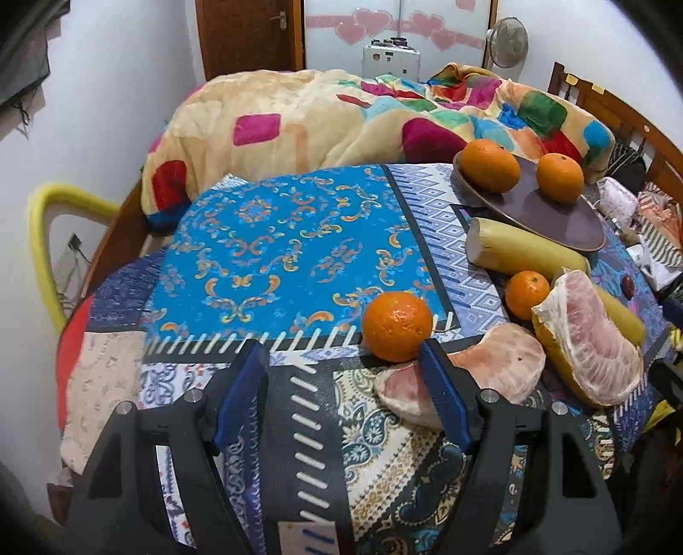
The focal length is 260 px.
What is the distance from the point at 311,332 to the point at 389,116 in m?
0.409

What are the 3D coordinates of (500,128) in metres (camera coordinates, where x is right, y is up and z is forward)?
(0.389, 0.361, 0.483)

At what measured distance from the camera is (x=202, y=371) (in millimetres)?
128

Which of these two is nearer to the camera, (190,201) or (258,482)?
(258,482)

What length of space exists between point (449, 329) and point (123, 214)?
582 millimetres

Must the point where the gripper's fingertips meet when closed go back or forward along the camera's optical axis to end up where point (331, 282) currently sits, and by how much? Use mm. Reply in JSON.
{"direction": "forward", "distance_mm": 39}

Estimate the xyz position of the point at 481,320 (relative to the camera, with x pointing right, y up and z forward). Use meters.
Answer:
(0.088, -0.029, 0.147)

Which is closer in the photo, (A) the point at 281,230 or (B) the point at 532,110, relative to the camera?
(A) the point at 281,230

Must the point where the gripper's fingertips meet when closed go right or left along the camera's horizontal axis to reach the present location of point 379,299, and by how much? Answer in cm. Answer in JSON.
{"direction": "right", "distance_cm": 1.9}

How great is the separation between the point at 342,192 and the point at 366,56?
5.278 ft

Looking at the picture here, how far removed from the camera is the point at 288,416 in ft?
0.377

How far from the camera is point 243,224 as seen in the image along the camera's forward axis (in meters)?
0.210

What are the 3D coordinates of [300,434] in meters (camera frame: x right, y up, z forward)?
(-0.020, -0.077, 0.109)

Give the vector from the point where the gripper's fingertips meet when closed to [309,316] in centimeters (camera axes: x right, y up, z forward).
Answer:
(-1.9, 1.0, 2.2)

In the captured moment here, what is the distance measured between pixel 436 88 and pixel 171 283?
113.2 centimetres

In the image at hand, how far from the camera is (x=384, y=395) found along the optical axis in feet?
0.372

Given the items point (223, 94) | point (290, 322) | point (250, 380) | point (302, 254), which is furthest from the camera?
point (223, 94)

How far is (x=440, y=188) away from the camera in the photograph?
23.7 centimetres

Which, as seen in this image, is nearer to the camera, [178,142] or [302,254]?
[302,254]

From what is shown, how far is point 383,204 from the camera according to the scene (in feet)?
0.736

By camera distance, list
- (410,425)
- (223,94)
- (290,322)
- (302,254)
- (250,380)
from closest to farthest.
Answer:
(250,380)
(410,425)
(290,322)
(302,254)
(223,94)

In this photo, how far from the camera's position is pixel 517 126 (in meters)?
0.513

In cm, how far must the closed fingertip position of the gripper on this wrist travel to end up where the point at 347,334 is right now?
1.5

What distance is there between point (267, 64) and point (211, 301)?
8.523 feet

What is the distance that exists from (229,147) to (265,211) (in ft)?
1.008

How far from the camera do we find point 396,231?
201 millimetres

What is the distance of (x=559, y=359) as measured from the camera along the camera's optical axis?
4.04 inches
